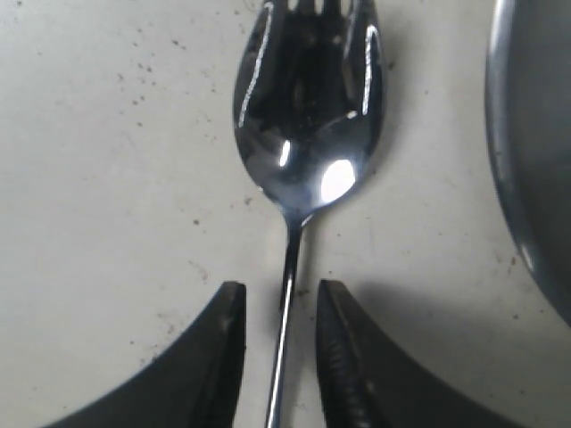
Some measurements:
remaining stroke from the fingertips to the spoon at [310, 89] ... 0.8 centimeters
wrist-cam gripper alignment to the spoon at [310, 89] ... right by 0.7 centimeters / up by 5.9 centimeters
